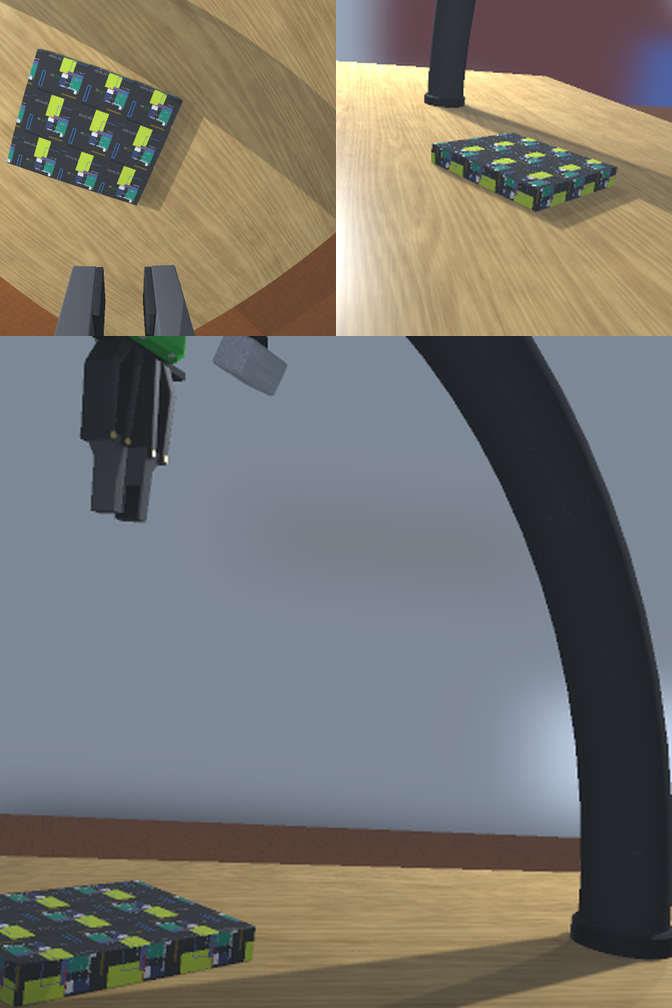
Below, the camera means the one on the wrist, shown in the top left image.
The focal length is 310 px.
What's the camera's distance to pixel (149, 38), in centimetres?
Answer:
That's 36.1 centimetres.
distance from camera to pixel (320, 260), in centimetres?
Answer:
I'd say 153.0 centimetres.
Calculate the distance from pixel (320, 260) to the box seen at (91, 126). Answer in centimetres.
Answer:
I get 160.2 centimetres.
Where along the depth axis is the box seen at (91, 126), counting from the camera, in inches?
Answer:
14.4 inches, roughly.
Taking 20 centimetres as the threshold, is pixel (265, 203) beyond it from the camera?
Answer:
Yes
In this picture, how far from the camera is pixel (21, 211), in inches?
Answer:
Approximately 16.6 inches.
